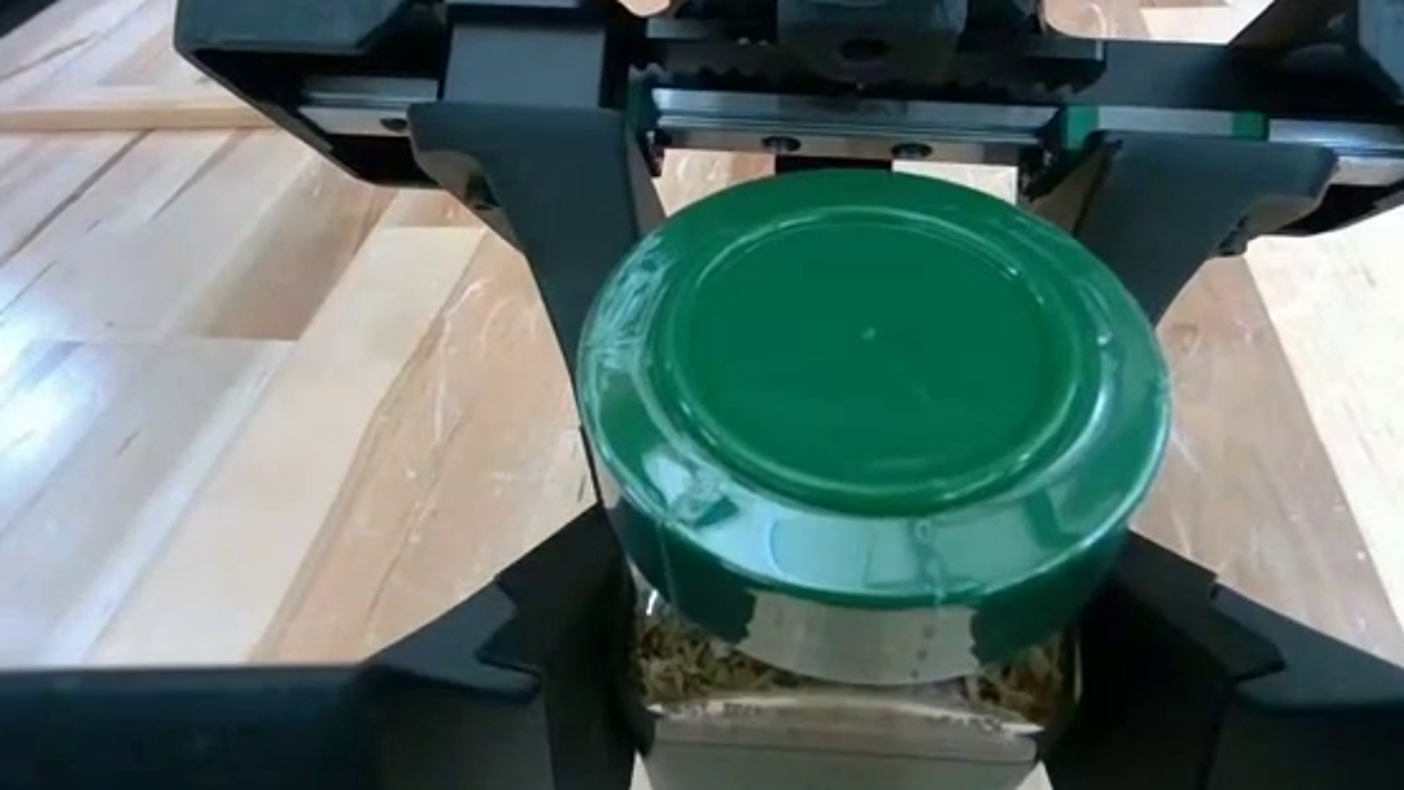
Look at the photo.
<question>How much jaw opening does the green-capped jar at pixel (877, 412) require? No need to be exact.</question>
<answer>Around 0.05 meters across.</answer>
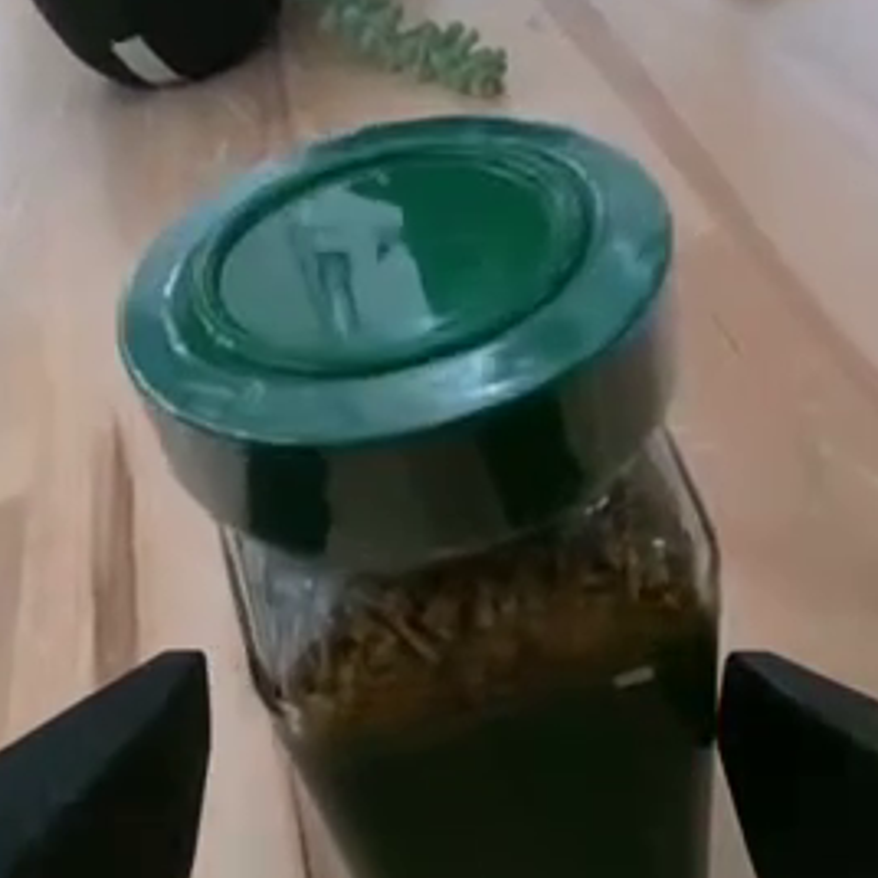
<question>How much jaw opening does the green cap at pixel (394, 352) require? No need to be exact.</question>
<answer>Around 0.04 meters across.</answer>
